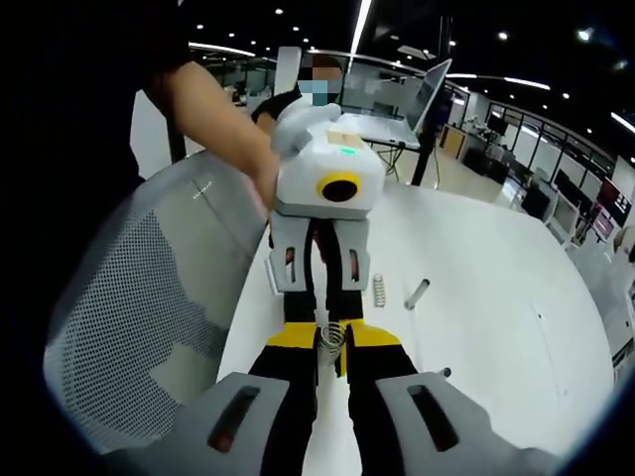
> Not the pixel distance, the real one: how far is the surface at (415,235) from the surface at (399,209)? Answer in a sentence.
From the surface at (415,235) to the surface at (399,209) it is 9.5 cm.
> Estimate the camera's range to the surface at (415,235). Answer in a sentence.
The estimated depth of the surface at (415,235) from the camera is 41.3 cm.
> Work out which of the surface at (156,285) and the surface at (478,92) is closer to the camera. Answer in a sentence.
Of the surface at (156,285) and the surface at (478,92), the shallower in depth is the surface at (156,285).
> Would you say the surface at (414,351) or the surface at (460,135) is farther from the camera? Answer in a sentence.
Of the surface at (414,351) and the surface at (460,135), the more distant from the viewpoint is the surface at (460,135).
